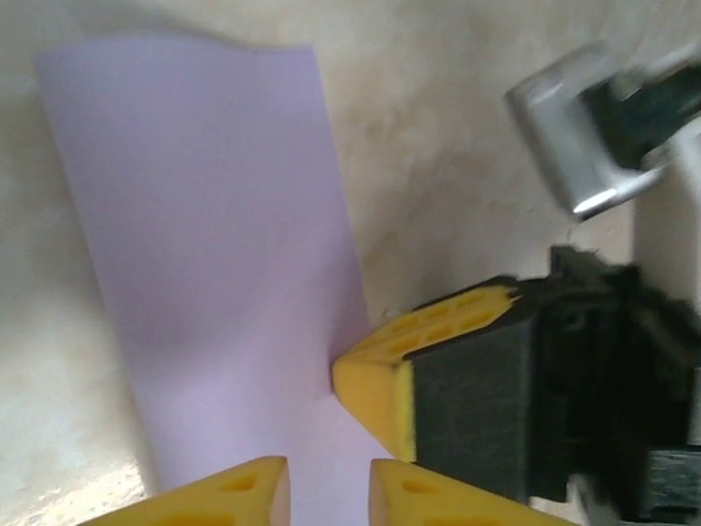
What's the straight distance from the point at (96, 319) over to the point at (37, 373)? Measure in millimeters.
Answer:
approximately 19 millimeters
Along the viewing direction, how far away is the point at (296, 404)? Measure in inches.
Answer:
approximately 6.8 inches
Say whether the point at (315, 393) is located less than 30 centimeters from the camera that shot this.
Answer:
yes
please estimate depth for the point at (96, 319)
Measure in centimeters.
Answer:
approximately 13.4 centimeters
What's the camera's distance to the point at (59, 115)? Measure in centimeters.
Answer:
approximately 12.7 centimeters
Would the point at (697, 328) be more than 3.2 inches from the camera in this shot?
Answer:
yes
